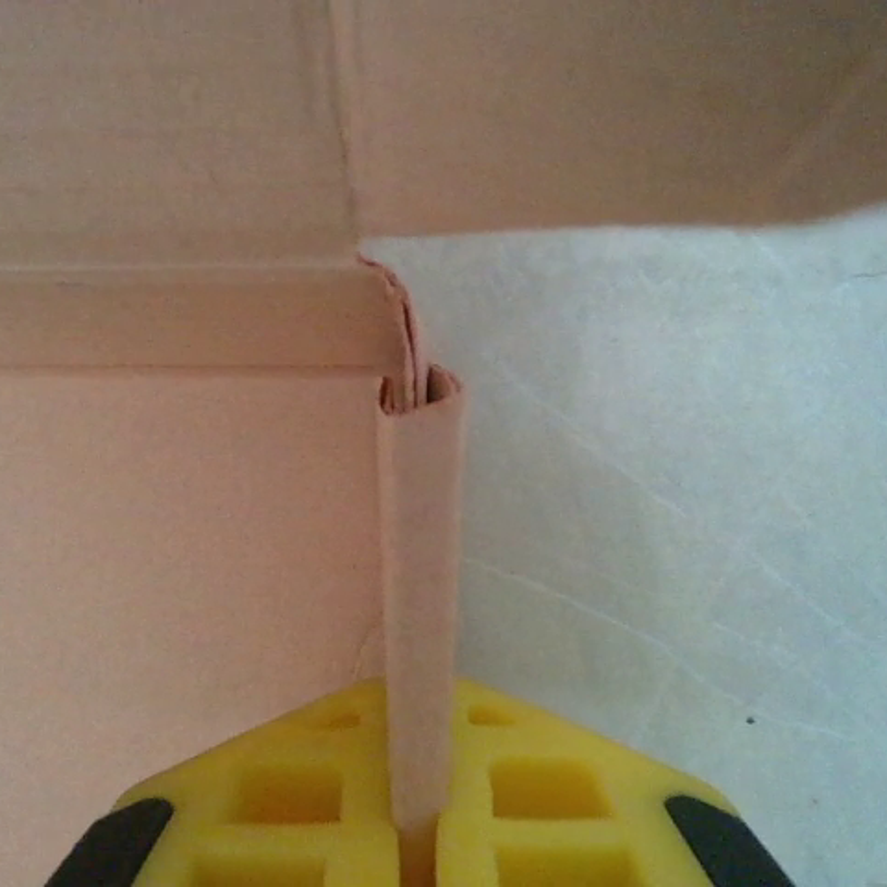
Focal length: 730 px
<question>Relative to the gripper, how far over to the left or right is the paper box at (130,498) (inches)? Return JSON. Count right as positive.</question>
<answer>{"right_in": -1.5}</answer>
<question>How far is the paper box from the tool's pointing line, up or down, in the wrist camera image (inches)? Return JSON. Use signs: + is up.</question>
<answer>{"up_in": 0.9}</answer>
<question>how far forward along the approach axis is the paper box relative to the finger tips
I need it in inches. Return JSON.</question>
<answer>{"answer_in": 0.7}</answer>
